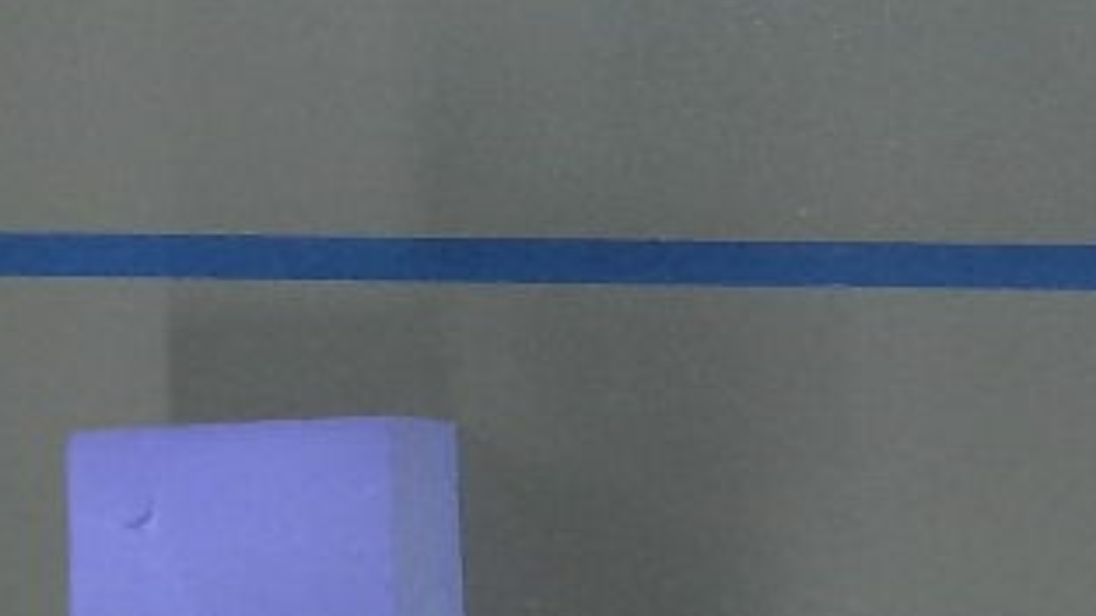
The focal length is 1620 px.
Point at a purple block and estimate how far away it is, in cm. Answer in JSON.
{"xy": [264, 568], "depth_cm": 30.2}
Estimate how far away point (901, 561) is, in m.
0.360
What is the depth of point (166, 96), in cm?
37.3
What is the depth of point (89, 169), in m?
0.372
